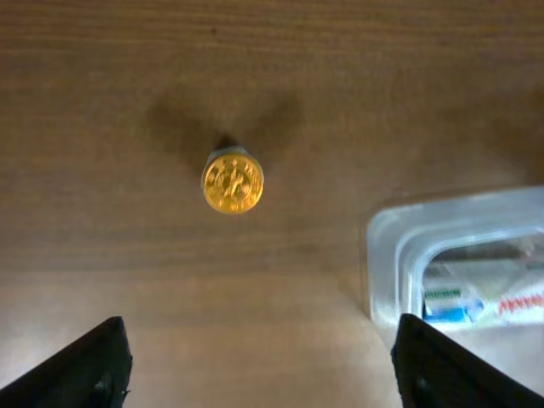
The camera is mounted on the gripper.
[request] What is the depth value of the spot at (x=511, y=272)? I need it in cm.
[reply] Depth: 31 centimetres.
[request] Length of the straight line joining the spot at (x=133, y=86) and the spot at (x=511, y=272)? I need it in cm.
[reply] Best guess: 34 centimetres.
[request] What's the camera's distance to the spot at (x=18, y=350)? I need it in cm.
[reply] Looks like 30 centimetres.
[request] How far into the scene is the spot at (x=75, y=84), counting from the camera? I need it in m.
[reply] Maybe 0.27 metres.
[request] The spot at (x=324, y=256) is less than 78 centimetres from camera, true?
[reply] Yes.
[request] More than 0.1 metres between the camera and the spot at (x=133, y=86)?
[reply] Yes.
